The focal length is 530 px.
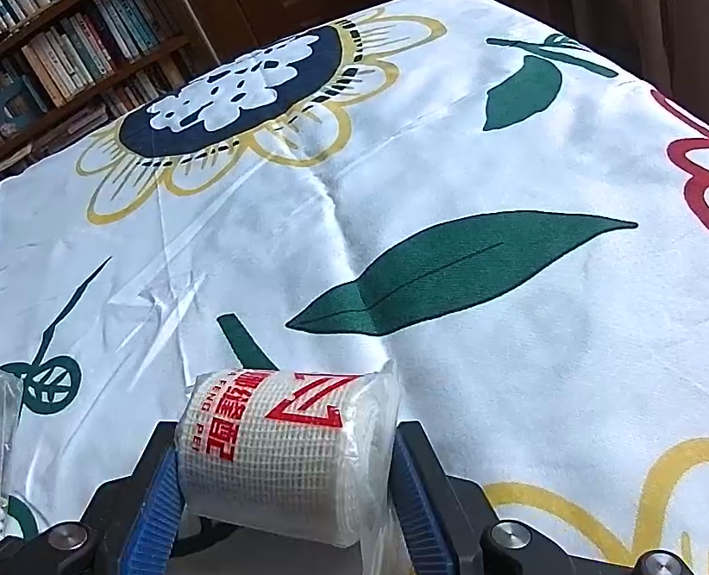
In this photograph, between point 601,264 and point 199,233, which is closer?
point 601,264

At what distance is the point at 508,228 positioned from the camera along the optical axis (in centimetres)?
16.8

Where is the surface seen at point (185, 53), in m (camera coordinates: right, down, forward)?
(-0.448, -0.649, 1.306)

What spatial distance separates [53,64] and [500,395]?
150.2 centimetres

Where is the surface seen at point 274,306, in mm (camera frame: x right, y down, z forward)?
(-27, 6, 176)

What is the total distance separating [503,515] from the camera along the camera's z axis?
0.110 meters

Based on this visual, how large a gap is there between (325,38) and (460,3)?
0.094 meters

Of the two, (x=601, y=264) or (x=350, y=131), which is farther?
(x=350, y=131)

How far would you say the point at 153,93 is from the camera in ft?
4.431

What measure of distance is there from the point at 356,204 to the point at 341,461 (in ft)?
0.402

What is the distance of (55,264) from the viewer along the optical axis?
247 millimetres

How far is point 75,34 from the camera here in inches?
46.40

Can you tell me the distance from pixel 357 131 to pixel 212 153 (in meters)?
0.082

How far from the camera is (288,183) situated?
224 millimetres

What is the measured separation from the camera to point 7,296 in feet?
0.796

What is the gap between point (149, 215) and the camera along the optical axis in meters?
0.247
